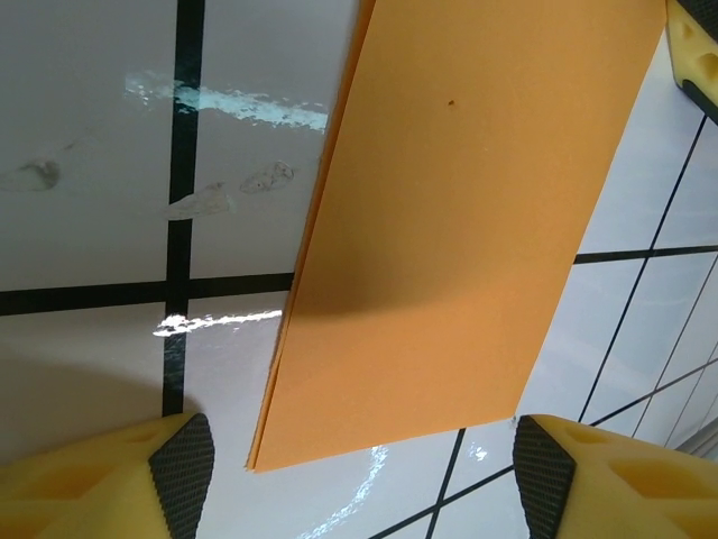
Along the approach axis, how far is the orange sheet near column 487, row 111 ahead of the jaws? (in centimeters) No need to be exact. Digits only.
4

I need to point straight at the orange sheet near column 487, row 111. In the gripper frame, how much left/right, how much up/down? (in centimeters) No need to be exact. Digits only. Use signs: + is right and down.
[3, -6]

